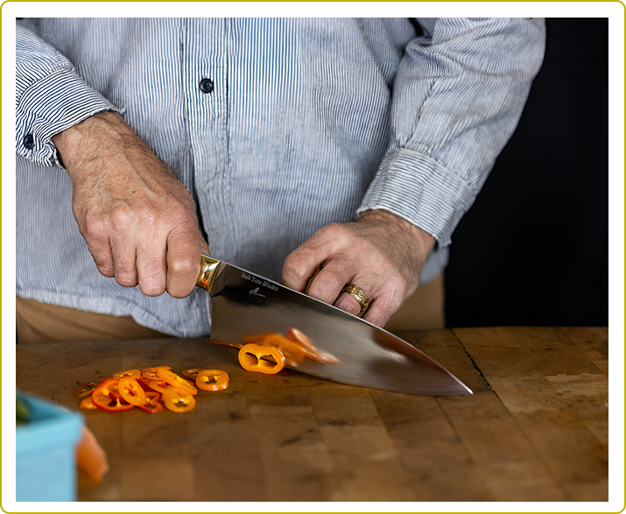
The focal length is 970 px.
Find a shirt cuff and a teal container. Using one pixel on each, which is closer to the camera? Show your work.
Shirt cuff: pixel (419, 193), depth ~ 90.4 cm
Teal container: pixel (46, 453), depth ~ 64.4 cm
Compare the depths: 64.4 < 90.4
Closer to the camera: teal container
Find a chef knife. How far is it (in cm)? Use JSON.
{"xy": [322, 330], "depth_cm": 80.4}
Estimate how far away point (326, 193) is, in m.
0.94
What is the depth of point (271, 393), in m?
0.78
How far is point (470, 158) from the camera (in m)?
0.93
